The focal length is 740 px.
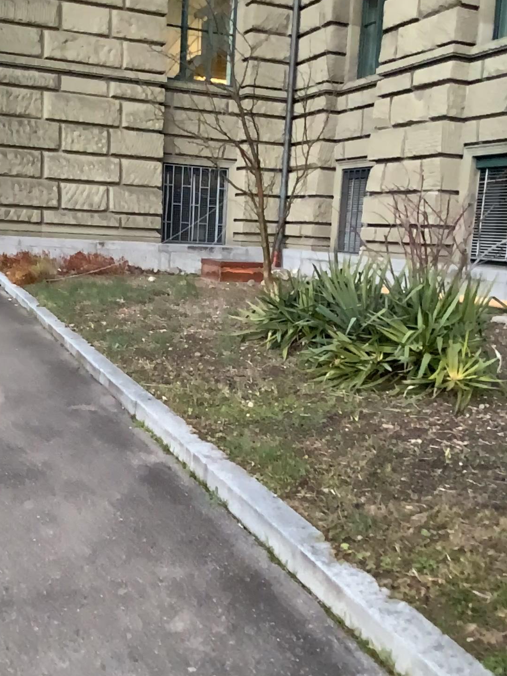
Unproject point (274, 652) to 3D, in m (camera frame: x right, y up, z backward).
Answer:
(0.06, -0.97, -2.27)

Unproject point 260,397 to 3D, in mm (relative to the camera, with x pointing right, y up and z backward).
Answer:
(46, -386, -4780)

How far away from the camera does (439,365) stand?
505 cm

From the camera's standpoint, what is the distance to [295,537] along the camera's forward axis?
2826 millimetres

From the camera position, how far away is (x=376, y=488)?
10.7 feet

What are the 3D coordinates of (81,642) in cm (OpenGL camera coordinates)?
(-53, -94, -225)

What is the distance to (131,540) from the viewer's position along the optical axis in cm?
296

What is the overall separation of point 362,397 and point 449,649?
2.74 metres

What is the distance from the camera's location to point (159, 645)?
7.43ft

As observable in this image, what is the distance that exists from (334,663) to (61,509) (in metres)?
1.49

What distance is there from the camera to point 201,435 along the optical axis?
406 centimetres

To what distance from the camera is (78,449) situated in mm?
3997

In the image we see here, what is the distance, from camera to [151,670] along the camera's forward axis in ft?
7.02

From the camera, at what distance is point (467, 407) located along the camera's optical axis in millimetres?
4596
